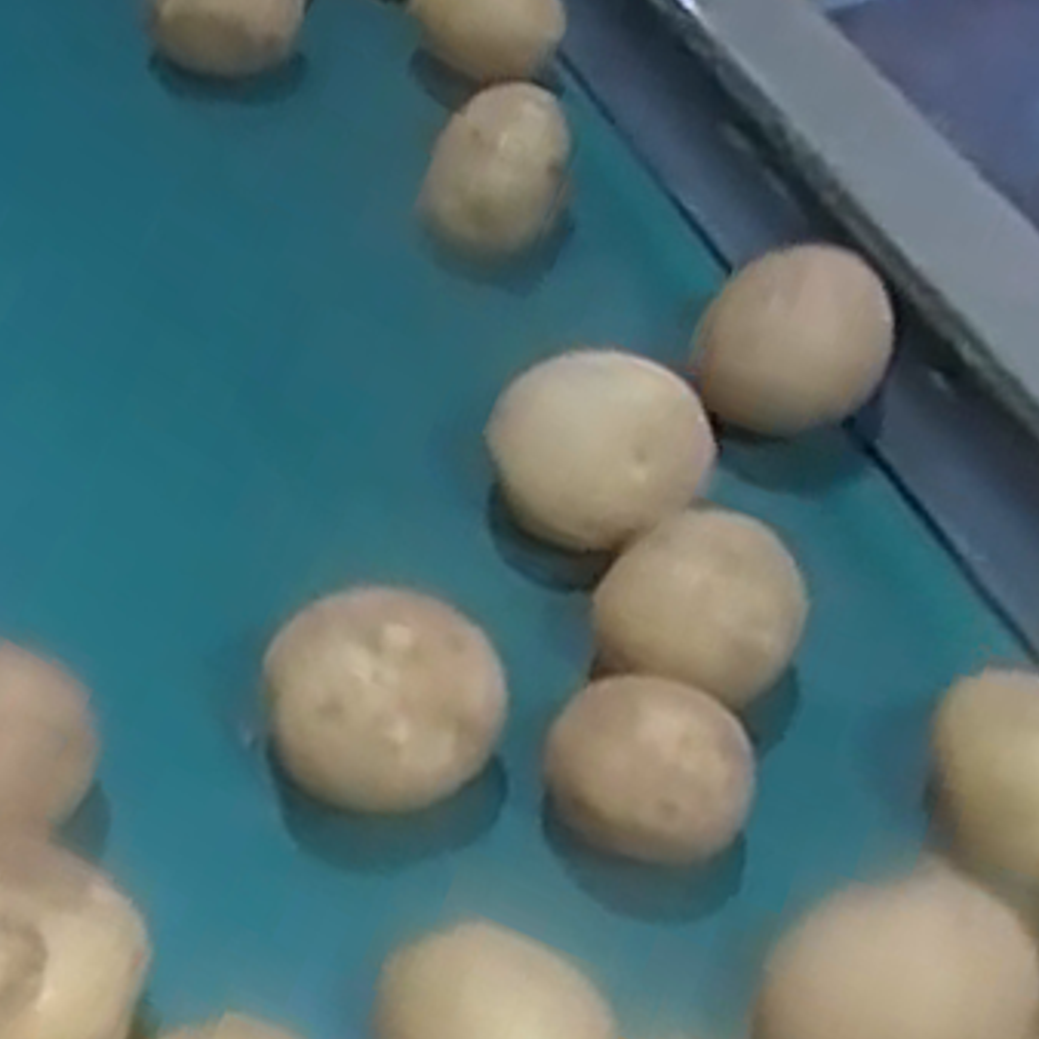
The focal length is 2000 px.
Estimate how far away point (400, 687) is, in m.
0.454
